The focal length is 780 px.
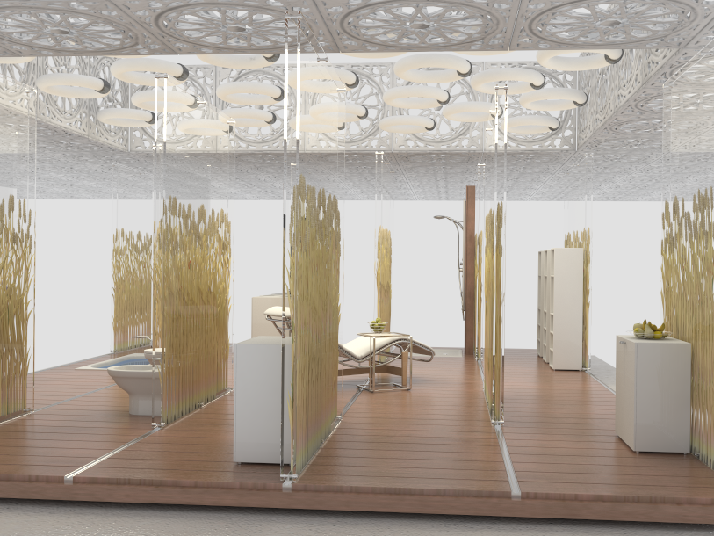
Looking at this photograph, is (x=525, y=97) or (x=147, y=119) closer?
(x=525, y=97)

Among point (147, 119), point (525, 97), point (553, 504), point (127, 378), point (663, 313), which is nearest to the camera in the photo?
point (553, 504)

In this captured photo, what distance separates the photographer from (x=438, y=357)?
10.6 meters

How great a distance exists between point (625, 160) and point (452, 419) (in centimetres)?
646

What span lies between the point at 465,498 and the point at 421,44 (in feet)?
10.4

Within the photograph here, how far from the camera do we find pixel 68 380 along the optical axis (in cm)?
826

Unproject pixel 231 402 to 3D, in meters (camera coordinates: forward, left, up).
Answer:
(6.95, 1.11, -1.19)

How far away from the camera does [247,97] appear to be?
28.4ft

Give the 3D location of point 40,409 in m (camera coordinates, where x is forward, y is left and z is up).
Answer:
(6.59, 2.63, -1.17)

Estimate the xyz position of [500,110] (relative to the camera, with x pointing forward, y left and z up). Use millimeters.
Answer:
(6524, -1206, 1327)

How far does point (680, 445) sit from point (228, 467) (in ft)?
9.46

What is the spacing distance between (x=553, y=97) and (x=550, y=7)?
3.48 meters

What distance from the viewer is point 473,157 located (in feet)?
36.1

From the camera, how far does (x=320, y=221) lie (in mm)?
5017

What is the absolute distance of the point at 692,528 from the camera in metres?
4.04

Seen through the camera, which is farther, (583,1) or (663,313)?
(663,313)

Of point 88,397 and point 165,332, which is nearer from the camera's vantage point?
point 165,332

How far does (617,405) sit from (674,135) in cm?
197

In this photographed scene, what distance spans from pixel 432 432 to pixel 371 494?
5.01 ft

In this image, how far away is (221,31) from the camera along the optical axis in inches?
210

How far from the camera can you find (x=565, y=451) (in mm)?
5082

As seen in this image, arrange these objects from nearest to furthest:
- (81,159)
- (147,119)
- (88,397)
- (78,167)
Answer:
1. (88,397)
2. (147,119)
3. (81,159)
4. (78,167)

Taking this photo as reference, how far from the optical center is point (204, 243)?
665 cm
